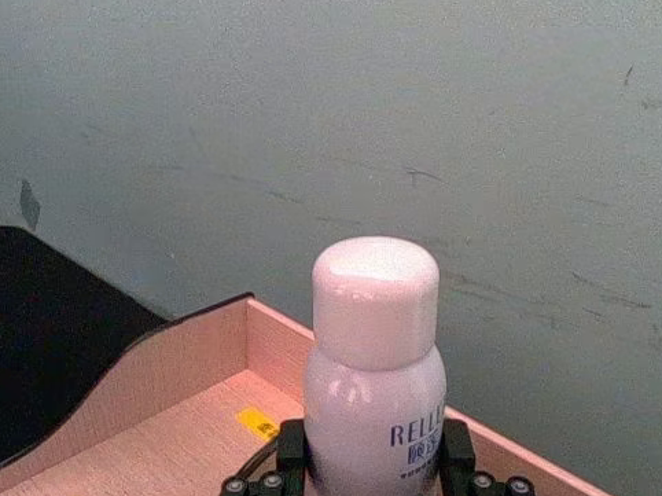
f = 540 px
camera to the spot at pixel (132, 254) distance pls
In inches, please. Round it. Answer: 24 inches
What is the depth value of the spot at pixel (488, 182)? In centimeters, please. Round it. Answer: 30 centimeters
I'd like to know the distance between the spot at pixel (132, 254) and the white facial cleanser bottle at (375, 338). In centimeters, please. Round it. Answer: 53 centimeters
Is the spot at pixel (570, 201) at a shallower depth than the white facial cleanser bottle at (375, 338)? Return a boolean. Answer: False
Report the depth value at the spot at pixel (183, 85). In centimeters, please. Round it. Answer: 46 centimeters
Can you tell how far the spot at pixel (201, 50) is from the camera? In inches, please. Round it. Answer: 17 inches
